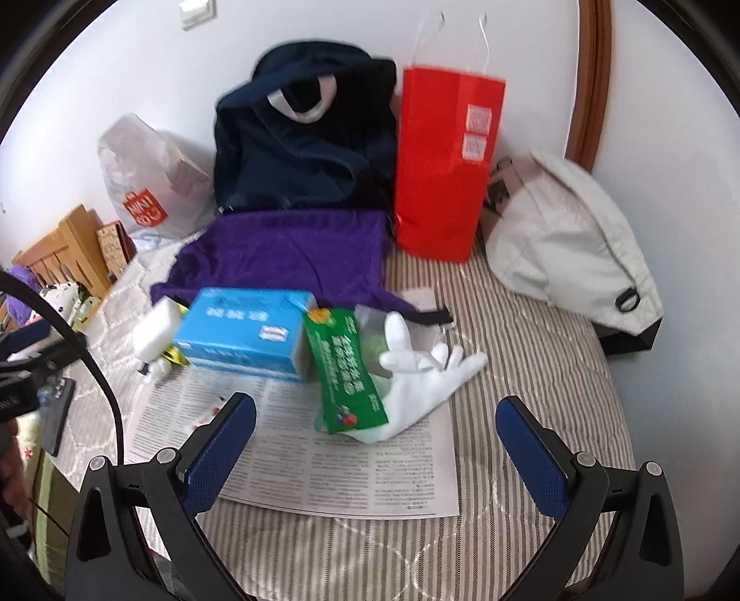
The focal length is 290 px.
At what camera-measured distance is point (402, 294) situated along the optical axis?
1.203 ft

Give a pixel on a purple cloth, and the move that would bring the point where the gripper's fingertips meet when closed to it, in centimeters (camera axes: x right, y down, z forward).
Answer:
(287, 254), offset (-13.9, -13.0, 29.7)

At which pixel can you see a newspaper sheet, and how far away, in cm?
(324, 463), 23.1 cm

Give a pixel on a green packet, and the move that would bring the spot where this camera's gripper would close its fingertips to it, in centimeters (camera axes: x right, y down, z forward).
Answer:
(345,370), offset (-2.9, 1.5, 12.9)

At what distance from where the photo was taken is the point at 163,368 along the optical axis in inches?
11.05

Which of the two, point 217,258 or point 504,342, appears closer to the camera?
point 504,342

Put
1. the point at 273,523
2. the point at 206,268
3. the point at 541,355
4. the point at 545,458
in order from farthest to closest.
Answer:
the point at 206,268, the point at 541,355, the point at 273,523, the point at 545,458

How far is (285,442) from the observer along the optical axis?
9.60 inches

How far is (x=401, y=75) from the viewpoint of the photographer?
0.386 m

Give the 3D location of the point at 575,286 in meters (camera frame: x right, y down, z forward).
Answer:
(0.238, -0.033, 0.276)

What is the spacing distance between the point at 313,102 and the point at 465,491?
20.56 inches

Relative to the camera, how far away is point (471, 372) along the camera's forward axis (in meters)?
0.274

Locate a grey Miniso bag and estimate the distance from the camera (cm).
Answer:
[148,185], 36.3 cm

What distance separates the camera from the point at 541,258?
30.3 cm

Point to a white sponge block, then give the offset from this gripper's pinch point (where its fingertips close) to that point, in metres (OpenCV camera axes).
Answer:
[155,328], offset (-0.271, -0.019, 0.144)

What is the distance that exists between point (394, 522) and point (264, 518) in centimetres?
11.7

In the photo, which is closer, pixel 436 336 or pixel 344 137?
pixel 436 336

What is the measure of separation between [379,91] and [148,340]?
512 mm

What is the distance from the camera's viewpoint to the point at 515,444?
8.6cm

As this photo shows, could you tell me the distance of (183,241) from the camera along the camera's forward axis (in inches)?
19.73

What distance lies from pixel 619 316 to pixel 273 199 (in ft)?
1.874

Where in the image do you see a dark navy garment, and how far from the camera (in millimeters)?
(301, 134), 396 millimeters

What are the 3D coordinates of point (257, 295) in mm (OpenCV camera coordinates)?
(-130, -21, 295)
